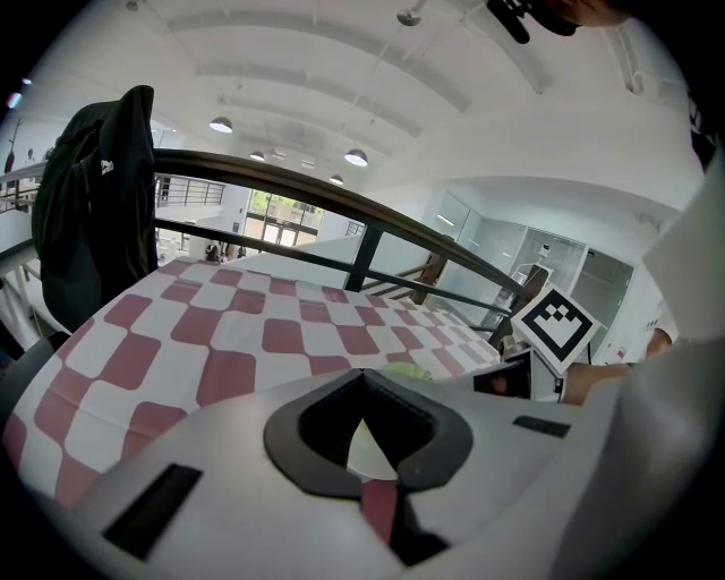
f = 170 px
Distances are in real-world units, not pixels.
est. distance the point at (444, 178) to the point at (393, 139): 7 feet
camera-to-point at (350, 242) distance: 6 feet
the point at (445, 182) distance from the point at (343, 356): 11 feet
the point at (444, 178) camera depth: 8 feet
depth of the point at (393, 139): 11 feet
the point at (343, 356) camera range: 1 foot
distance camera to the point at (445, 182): 8 feet
